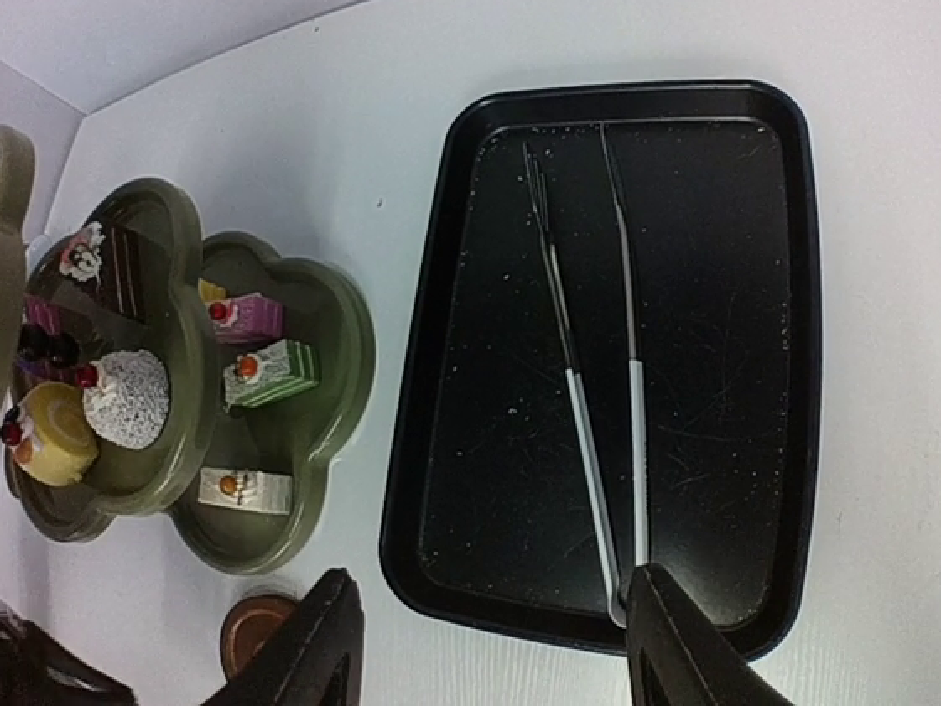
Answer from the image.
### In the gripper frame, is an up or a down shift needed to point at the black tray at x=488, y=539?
down

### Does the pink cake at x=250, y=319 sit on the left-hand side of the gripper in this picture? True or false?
True

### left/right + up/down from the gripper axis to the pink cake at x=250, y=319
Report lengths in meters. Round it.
0.17 left; 0.10 down

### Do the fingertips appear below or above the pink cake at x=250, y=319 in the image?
Below

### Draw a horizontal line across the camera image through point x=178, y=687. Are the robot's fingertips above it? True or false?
True

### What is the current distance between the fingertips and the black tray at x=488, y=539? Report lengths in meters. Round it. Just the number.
0.25

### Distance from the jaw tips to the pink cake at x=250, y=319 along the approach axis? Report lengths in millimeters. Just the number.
288

